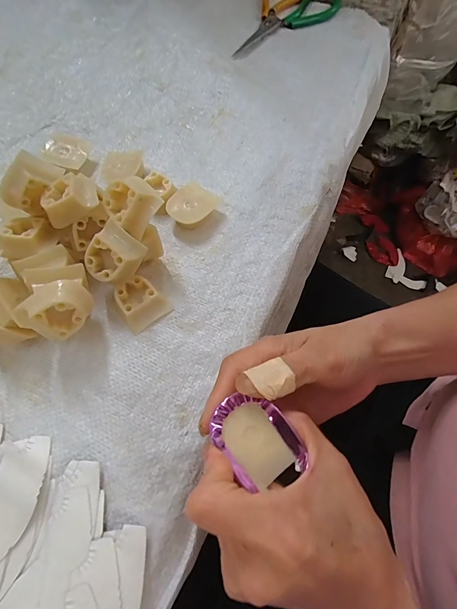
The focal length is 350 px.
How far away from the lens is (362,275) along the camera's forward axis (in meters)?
1.12

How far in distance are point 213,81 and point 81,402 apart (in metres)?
0.38

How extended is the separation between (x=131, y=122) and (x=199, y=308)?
0.24 m

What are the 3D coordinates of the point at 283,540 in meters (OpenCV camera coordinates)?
(0.022, 0.095, 0.140)

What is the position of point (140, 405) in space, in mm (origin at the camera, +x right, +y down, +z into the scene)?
(-65, 75, 254)

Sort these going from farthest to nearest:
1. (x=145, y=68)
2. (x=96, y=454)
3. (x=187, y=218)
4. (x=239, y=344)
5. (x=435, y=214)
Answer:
(x=435, y=214), (x=145, y=68), (x=187, y=218), (x=239, y=344), (x=96, y=454)

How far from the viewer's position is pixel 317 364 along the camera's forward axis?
20.0cm

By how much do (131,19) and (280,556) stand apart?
1.950ft

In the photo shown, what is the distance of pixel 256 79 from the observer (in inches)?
16.13

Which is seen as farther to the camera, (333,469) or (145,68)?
(145,68)

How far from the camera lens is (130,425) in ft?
0.81

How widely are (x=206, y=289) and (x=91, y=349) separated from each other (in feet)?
0.34

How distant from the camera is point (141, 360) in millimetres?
269

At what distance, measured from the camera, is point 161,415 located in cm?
25.1

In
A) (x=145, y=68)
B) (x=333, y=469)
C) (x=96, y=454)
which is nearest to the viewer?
(x=333, y=469)

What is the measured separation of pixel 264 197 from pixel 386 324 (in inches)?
6.60

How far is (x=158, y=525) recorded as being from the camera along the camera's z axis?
0.22 m

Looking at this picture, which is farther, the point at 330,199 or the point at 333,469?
the point at 330,199

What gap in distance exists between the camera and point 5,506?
0.22 m

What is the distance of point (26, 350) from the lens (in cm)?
27.1

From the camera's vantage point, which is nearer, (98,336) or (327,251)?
(98,336)

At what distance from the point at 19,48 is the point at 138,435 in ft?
1.63

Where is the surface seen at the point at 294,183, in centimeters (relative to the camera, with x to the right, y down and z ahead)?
(6.5, -12.0, 34.3)
